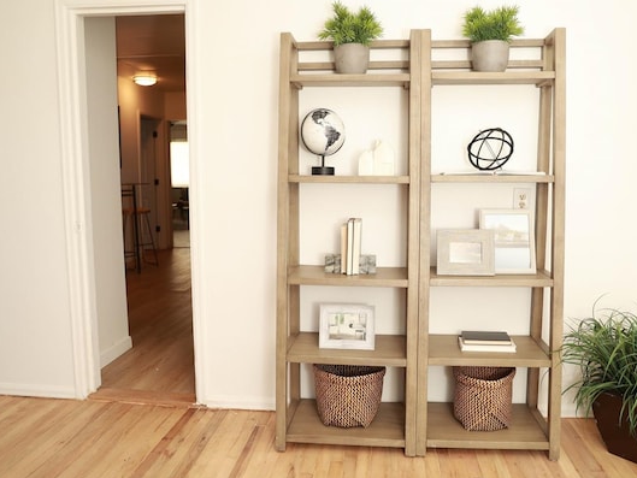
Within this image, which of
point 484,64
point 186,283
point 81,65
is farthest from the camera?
point 186,283

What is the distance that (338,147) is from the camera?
247cm

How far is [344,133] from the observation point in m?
2.52

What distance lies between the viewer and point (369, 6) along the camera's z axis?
2.53m

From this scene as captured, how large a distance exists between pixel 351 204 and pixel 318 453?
1.14 m

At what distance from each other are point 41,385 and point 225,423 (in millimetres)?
1124

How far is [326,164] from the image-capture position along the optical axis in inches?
103

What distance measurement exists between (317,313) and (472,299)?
0.76 meters

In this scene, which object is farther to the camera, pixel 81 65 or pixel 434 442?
pixel 81 65

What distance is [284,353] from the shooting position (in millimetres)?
2363

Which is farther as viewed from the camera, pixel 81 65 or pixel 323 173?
pixel 81 65

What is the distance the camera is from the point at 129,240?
7.30 meters

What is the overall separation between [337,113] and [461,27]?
692mm

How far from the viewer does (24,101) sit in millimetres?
2896

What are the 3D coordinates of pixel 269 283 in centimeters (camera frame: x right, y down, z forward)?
(-25, 22, 275)

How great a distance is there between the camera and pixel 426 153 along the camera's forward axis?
222 centimetres

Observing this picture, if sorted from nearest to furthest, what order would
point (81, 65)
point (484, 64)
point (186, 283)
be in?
point (484, 64)
point (81, 65)
point (186, 283)

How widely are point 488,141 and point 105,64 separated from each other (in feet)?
7.96

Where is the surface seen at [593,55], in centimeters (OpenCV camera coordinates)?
(125, -84, 243)

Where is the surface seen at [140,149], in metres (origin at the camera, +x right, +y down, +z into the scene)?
(-2.45, -1.23, 7.66)

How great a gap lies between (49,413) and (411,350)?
1880 mm

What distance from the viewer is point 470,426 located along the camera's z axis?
2383 millimetres

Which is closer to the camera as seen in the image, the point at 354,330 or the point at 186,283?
the point at 354,330
